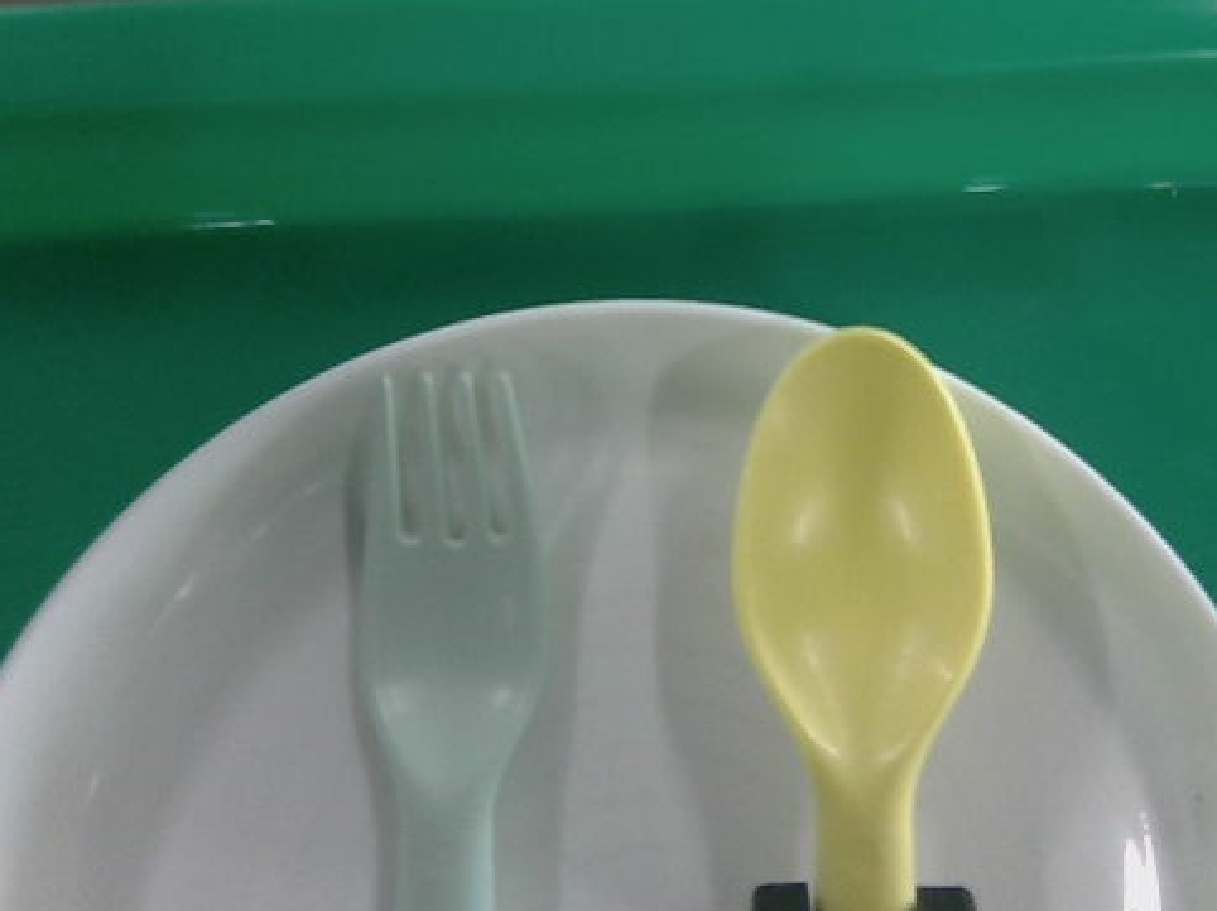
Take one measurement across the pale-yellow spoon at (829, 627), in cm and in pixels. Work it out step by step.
True span ≈ 3.3 cm
Edges: (741, 627), (988, 627)
Span in the image = 988 - 741 = 247 px
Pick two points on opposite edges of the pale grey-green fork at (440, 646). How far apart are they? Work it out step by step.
True span ≈ 2.6 cm
Edges: (354, 646), (544, 646)
Span in the image = 544 - 354 = 190 px
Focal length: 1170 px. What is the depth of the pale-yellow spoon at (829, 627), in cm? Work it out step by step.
Depth = focal length * true span / span in the image = 1170 * 3.3 / 247 = 15.6 cm
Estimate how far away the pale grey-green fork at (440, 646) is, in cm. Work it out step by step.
Depth = focal length * true span / span in the image = 1170 * 2.6 / 190 = 16.0 cm
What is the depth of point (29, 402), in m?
0.17
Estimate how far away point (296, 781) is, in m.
0.17
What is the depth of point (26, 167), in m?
0.16
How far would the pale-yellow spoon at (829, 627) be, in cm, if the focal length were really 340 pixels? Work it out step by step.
Depth = focal length * true span / span in the image = 340 * 3.3 / 247 = 4.5 cm
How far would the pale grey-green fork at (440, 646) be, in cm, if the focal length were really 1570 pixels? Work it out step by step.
Depth = focal length * true span / span in the image = 1570 * 2.6 / 190 = 21.5 cm
